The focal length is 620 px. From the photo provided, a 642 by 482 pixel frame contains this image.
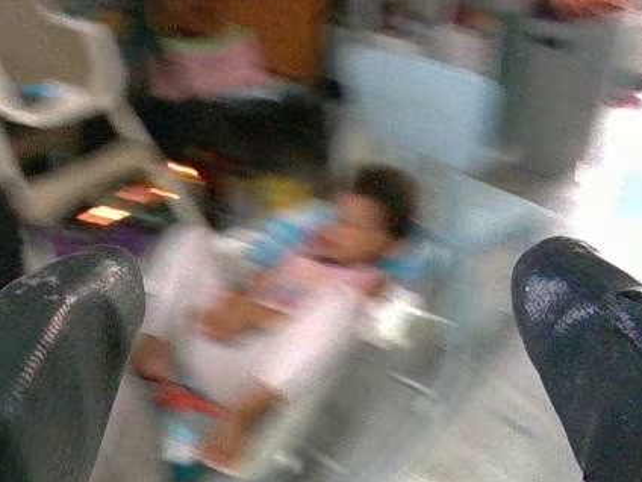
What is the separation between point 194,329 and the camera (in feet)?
3.211

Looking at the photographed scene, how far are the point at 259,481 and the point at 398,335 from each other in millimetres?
302

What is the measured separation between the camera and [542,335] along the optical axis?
0.313 ft

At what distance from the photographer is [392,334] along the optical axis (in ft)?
3.191

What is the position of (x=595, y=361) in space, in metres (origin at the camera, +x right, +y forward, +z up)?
(0.035, 0.080, -0.015)

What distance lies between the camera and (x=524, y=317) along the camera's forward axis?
103 mm

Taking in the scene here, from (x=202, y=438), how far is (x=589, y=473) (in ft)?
2.732

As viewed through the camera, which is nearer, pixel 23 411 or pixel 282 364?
pixel 23 411

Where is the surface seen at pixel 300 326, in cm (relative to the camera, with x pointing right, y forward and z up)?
(-3.1, 92.6, -12.8)

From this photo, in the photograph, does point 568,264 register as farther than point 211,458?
No

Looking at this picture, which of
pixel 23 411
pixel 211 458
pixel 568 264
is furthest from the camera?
pixel 211 458

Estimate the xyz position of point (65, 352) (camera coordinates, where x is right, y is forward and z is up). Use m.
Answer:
(-0.030, 0.071, -0.013)

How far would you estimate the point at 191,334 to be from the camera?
986mm

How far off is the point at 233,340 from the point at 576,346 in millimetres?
881

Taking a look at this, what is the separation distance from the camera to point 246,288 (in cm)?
110.6

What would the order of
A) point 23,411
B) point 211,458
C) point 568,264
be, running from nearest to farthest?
point 23,411, point 568,264, point 211,458

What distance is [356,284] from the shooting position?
1056mm

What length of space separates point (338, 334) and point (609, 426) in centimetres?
85.3

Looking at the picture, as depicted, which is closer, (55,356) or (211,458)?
(55,356)

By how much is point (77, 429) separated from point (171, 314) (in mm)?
960

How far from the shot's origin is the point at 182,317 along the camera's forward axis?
39.73 inches

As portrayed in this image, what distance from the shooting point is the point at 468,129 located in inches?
41.61

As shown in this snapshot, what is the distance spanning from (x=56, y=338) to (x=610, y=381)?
0.067m
